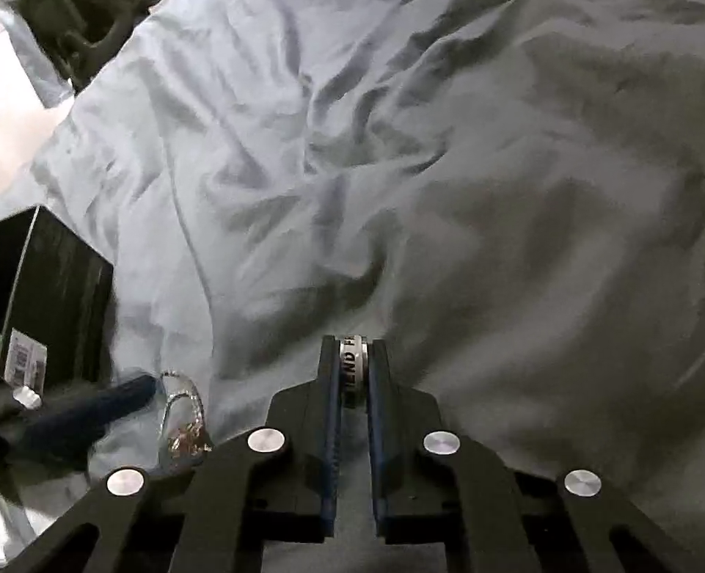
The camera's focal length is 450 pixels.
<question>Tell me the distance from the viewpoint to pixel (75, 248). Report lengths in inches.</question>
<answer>It's roughly 8.1in from the lens.</answer>
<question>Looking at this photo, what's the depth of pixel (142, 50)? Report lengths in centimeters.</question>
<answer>The depth is 33.3cm.</answer>
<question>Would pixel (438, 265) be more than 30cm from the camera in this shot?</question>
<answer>no</answer>
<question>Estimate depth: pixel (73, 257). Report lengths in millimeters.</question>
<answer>I'd say 203mm.</answer>
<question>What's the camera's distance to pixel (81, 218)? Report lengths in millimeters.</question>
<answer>It's about 259mm away.</answer>
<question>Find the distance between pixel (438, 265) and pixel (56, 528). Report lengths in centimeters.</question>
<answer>~12.5cm</answer>
